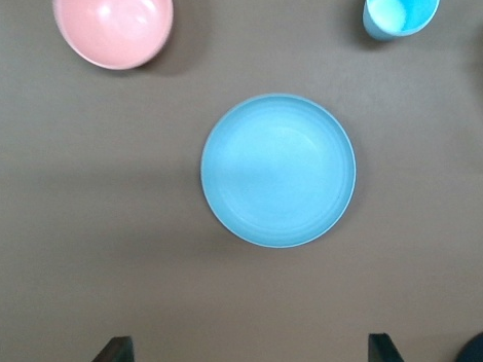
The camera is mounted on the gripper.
[request] Is the gripper going to be short of the light blue plate at pixel (277, 161) even after moving 8.9 inches in the direction it points?
(a) No (b) Yes
[reply] (b)
[request] In order to align with the light blue plate at pixel (277, 161), should the arm translate left or right?
(a) left (b) right
[reply] (b)
